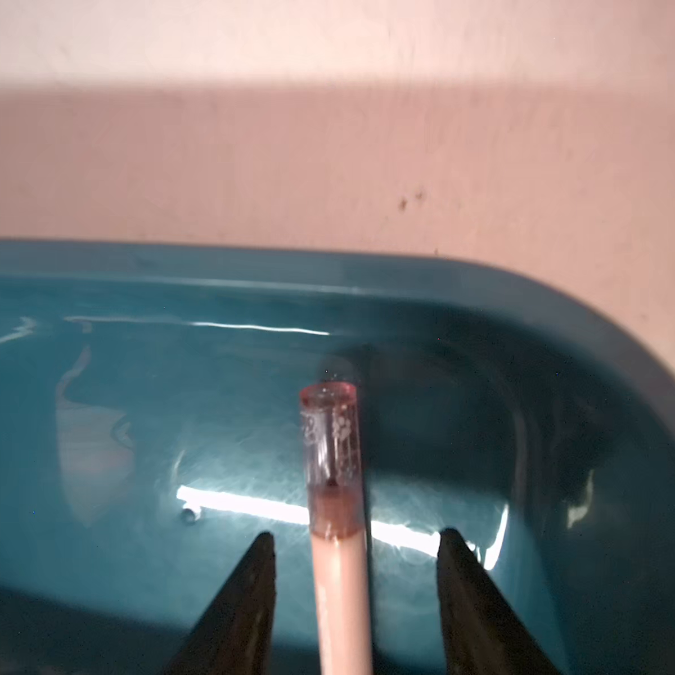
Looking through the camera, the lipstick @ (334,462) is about 11.7 cm away.
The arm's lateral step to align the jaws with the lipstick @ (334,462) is 1.1 cm to the left.
